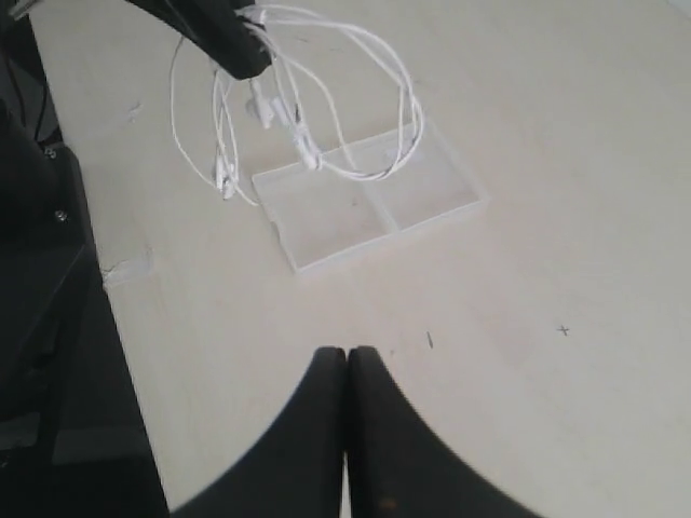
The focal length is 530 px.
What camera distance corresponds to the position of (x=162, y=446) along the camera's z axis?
381 millimetres

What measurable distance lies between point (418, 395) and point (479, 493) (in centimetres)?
34.5

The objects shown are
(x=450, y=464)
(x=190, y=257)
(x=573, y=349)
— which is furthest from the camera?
(x=190, y=257)

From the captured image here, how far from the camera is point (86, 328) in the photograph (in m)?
0.477

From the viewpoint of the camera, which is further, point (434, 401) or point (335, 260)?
point (335, 260)

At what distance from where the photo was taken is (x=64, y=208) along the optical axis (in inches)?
17.77

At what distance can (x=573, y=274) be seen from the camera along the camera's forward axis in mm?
450

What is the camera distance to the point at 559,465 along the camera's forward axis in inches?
14.64

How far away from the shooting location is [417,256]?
460 mm

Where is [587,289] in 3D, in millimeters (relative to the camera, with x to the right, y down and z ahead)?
(202, 43, 443)

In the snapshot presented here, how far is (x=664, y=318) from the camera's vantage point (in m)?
0.429

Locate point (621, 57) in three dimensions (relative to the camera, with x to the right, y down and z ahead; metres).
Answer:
(0.306, -0.199, 0.592)

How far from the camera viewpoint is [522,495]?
362mm

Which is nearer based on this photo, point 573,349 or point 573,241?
point 573,349

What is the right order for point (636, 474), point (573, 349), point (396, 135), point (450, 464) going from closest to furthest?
point (450, 464) → point (636, 474) → point (573, 349) → point (396, 135)

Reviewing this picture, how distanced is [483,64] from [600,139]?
14.9 cm

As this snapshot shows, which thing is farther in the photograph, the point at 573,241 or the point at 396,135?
the point at 396,135

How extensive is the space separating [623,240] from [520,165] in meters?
0.112

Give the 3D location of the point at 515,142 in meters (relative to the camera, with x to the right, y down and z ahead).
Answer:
(0.170, -0.094, 0.527)

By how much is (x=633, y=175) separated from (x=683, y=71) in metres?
0.170

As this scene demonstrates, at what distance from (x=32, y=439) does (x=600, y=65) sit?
27.94 inches

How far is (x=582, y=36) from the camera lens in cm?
61.0

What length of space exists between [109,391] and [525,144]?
44.0 centimetres
